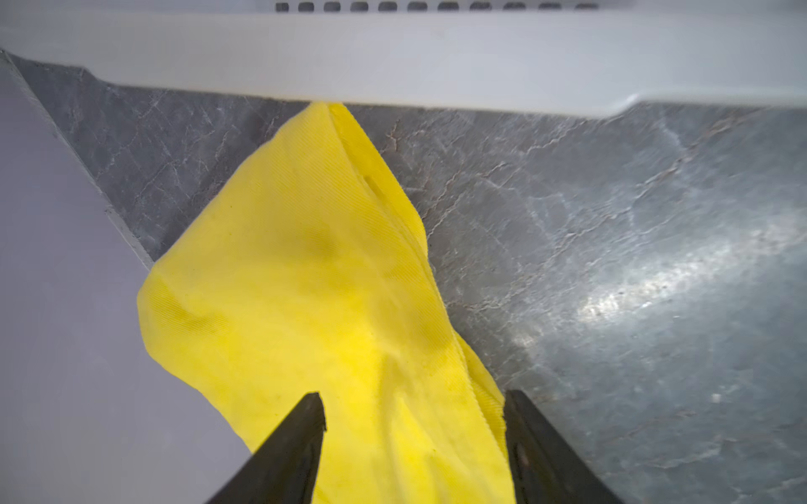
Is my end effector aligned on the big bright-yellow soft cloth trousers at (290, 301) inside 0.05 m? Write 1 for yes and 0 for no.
0
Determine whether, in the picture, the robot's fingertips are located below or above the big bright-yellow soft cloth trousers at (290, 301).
below
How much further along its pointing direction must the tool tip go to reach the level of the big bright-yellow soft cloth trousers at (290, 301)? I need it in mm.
74 mm
